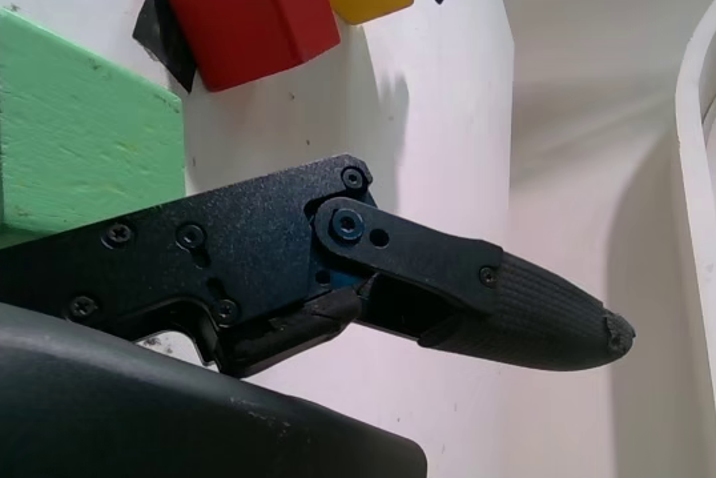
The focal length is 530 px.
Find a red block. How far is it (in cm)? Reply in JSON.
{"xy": [244, 39], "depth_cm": 19.9}
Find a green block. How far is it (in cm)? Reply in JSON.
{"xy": [63, 141], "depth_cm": 11.1}
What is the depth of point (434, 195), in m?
0.473
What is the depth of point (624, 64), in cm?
85.5
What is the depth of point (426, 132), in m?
0.464
